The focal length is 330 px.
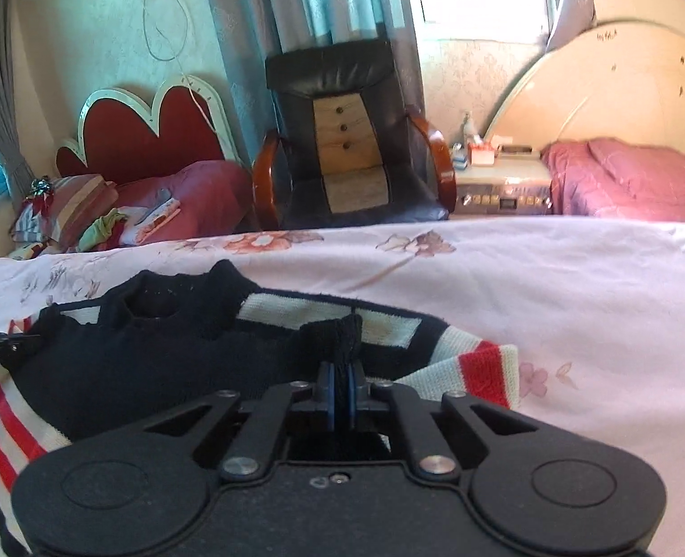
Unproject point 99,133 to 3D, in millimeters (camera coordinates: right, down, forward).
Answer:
(-1332, -816, 1362)

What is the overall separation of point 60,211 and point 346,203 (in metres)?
1.336

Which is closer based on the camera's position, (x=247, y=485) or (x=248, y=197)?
(x=247, y=485)

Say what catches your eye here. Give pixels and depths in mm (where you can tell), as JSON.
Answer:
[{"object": "scalloped headboard", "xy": [143, 129], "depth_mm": 1356}, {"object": "bedside cabinet", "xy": [502, 184], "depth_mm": 1089}, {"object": "dark leather armchair", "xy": [349, 134], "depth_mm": 1085}, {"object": "pink cover", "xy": [627, 179]}, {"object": "sweater", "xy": [147, 358], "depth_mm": 162}]

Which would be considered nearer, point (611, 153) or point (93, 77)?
point (611, 153)

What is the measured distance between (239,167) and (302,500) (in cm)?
155.6

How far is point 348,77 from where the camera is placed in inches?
39.15

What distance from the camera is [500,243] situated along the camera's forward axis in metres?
0.228

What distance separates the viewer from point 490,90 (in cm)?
113.1

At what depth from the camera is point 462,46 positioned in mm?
1037

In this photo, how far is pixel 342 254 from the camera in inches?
9.59

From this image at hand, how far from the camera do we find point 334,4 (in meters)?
0.918

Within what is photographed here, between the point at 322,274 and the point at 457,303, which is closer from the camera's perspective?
the point at 457,303

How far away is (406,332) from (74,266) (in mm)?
416

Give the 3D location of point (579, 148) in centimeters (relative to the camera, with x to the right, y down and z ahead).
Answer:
(97.5, -54.7, 105.3)

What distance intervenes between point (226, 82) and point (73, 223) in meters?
0.948

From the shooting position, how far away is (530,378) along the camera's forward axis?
14.7cm

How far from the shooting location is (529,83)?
40.54 inches
